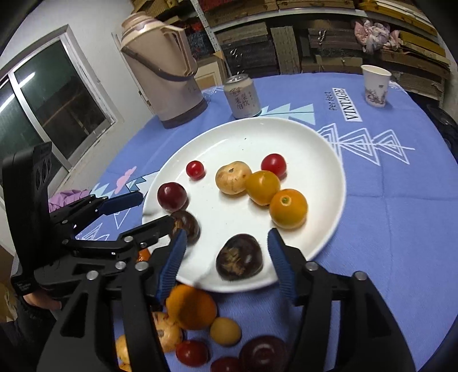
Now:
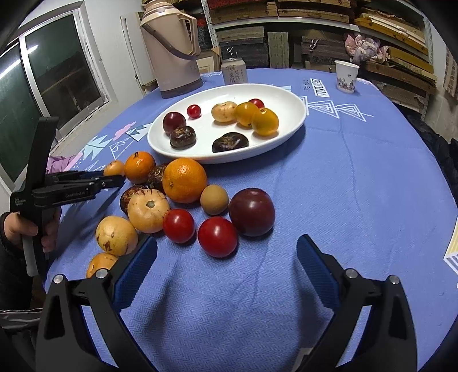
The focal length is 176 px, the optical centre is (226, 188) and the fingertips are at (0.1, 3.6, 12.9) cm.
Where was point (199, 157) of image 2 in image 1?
[203, 282]
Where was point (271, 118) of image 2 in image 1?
[297, 212]
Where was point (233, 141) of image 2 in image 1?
[242, 261]
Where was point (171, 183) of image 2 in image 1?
[176, 322]
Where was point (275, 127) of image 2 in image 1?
[303, 217]
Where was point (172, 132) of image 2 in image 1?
[171, 213]
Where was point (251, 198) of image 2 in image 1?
[263, 357]
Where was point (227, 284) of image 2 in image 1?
out of view
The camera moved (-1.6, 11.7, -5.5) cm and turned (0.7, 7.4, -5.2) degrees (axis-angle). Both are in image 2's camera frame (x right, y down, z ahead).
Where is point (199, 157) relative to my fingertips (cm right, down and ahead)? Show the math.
Same point in image 1: (203, 282)
Lens distortion: too large to triangulate
Depth by eye ≈ 18.1 cm
Right of the camera = (x - centre x) · depth / focal length = (199 - 226) · 18.1 / 176 = -2.8 cm
Down from the camera = (y - centre y) · depth / focal length = (157 - 188) · 18.1 / 176 = -3.2 cm
From the fingertips = (right, down, depth) - fingertips = (-2.8, -3.2, 18.1) - (0.1, 3.6, 12.9) = (-2.9, -6.8, 5.2) cm
Between the fingers? no
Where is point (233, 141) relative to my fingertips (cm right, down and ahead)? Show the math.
Same point in image 1: (242, 261)
Lens distortion: small
Corrected for the turn = (242, 261) rotated by (-0.7, -7.4, 5.2) degrees = (212, 264)
Disparity in y = 264 - 141 = 123 px
Pixels from centre = 264 - 188 = 76 px
Depth = (focal length · move down - pixels from centre · move ahead) / disparity = (176 · 11.7 - 76 · (-5.5)) / 123 = (2059.2 - (-418)) / 123 = 2477.2 / 123 = 20.1 cm
Right of the camera = (x - centre x) · depth / focal length = (233 - 226) · 20.1 / 176 = 0.8 cm
Down from the camera = (y - centre y) · depth / focal length = (141 - 188) · 20.1 / 176 = -5.4 cm
From the fingertips = (right, down, depth) - fingertips = (0.8, -5.4, 20.1) - (0.1, 3.6, 12.9) = (0.7, -9.0, 7.2) cm
Between the fingers? no
